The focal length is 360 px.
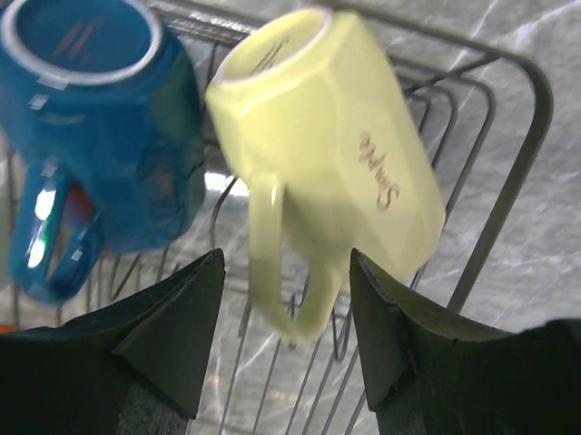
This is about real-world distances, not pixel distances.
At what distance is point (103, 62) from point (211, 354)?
28.2cm

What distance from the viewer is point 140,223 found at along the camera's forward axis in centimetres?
16.6

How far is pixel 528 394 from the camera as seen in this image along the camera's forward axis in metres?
0.037

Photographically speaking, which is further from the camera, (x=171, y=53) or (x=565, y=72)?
(x=565, y=72)

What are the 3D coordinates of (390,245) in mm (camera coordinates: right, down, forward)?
(39, 12, 151)

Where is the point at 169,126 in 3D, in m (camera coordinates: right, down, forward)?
(-0.049, -0.034, 0.136)

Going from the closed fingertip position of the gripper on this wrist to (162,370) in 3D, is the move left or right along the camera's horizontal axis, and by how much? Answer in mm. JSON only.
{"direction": "left", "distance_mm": 27}

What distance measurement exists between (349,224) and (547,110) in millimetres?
191

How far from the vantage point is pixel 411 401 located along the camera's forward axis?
0.070 m

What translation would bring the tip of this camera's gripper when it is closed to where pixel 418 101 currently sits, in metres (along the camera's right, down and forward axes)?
(0.087, -0.096, 0.090)

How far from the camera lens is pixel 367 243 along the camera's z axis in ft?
0.482

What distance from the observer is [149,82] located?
0.397ft

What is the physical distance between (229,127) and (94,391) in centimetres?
9.0

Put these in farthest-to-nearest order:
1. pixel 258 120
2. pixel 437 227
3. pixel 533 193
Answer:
pixel 533 193, pixel 437 227, pixel 258 120

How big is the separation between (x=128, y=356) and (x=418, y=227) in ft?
0.404

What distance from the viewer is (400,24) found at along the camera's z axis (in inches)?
8.82

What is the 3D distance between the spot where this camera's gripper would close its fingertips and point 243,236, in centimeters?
14.1

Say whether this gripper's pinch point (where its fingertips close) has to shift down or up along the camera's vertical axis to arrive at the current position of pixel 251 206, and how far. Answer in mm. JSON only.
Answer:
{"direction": "up", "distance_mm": 22}

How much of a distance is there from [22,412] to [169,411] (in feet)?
0.158

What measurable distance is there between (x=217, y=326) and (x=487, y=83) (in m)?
0.285

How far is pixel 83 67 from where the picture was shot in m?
0.114

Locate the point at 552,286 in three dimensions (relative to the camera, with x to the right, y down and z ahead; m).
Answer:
(0.205, 0.057, 0.283)

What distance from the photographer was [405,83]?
9.30 inches

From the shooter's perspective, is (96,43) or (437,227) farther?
(437,227)

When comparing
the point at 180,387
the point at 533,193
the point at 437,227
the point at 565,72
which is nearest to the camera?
the point at 180,387

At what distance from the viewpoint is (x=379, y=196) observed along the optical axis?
13.7 cm

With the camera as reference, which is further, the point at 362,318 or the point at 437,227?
the point at 437,227
